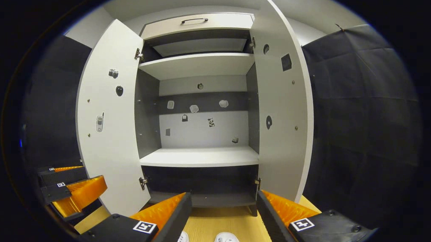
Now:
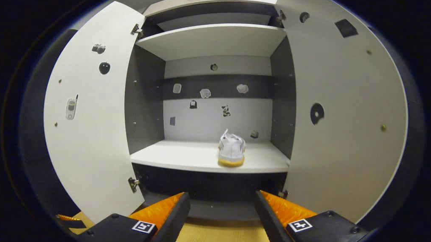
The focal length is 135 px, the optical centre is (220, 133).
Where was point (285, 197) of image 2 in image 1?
[260, 184]
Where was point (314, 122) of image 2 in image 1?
[268, 128]
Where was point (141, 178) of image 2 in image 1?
[147, 178]
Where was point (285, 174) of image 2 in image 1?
[257, 166]
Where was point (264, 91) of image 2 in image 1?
[241, 104]
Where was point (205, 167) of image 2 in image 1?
[198, 164]
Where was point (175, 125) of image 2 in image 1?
[170, 135]
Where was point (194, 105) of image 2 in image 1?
[185, 119]
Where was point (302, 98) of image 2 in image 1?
[262, 112]
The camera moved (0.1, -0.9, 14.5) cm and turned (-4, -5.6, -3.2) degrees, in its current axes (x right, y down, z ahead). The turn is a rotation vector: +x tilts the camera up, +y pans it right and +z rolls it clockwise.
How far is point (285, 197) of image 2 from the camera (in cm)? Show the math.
In image 1: (260, 184)
Lens distortion: too large to triangulate
Estimated depth ≈ 29.3 cm
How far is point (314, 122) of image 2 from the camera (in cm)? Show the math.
In image 1: (268, 128)
Lens distortion: too large to triangulate
Estimated depth ≈ 20.4 cm
